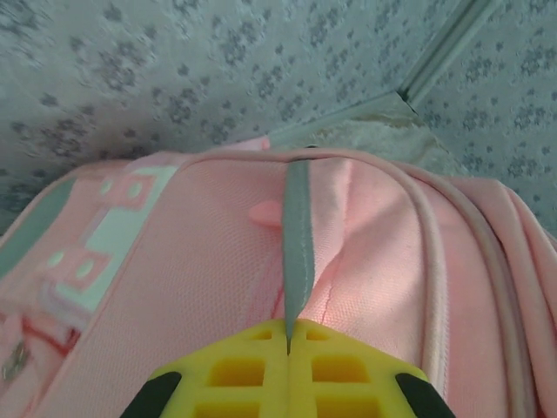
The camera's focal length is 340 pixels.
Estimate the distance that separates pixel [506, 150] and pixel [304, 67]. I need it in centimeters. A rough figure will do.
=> ~41 cm.
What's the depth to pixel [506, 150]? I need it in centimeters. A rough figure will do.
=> ~60 cm.
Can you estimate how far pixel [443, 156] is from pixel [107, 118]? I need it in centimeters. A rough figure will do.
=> ~53 cm.
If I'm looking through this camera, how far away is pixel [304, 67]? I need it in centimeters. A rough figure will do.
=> ~44 cm.
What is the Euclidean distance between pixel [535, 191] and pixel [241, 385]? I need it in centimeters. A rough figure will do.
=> ~69 cm.
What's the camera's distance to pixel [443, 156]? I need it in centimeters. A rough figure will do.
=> ~60 cm.
